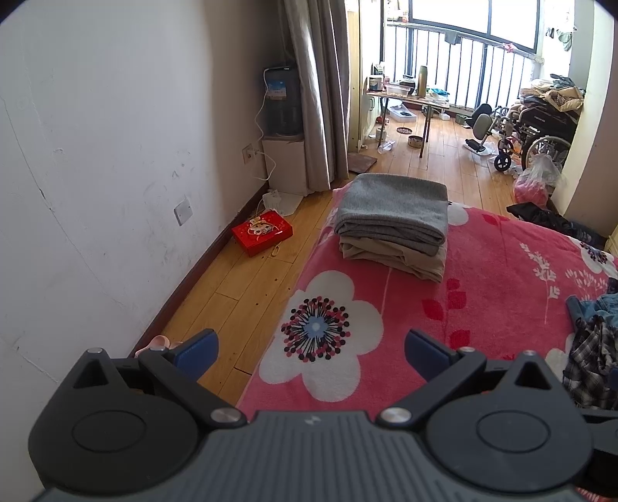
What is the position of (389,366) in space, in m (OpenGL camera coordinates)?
(0.129, -0.169, -0.440)

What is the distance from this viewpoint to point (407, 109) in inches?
98.89

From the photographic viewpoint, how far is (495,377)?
0.07 meters

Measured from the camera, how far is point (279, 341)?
1.652ft

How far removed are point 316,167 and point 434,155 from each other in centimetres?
109.5

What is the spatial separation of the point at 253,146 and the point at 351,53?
2.570ft

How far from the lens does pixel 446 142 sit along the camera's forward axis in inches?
84.50

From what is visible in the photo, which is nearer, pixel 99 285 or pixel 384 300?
pixel 384 300

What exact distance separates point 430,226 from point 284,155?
110.9cm

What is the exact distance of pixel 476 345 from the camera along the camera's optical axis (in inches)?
18.19

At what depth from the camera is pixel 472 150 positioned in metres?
2.00

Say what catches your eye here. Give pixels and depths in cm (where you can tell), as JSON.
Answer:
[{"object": "plaid shirt", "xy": [591, 363]}, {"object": "pink floral blanket", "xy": [483, 270], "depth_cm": 57.1}, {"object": "red box", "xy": [263, 232], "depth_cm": 133.3}, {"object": "folded grey garment", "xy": [392, 209], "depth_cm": 59.6}]

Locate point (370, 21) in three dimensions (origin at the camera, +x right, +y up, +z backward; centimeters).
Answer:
(41.6, 170.0, -144.7)

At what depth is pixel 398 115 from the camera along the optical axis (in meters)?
2.41

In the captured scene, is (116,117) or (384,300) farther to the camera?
(116,117)

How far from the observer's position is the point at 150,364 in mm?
76

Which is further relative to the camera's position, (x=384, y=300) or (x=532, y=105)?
(x=532, y=105)

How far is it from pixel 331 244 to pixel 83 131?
2.471 ft
